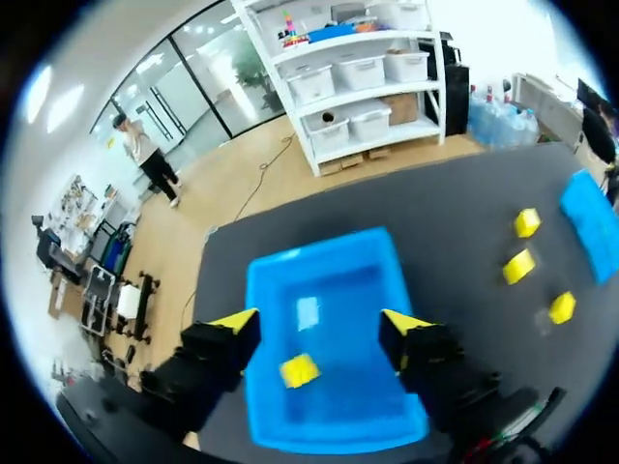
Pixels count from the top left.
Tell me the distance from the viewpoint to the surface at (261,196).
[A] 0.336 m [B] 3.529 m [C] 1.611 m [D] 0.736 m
C
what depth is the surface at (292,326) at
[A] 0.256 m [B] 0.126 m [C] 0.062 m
A
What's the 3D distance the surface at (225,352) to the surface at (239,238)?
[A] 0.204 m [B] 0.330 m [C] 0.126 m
B
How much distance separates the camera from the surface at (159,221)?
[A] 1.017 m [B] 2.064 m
B
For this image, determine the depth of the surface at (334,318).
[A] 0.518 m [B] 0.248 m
B
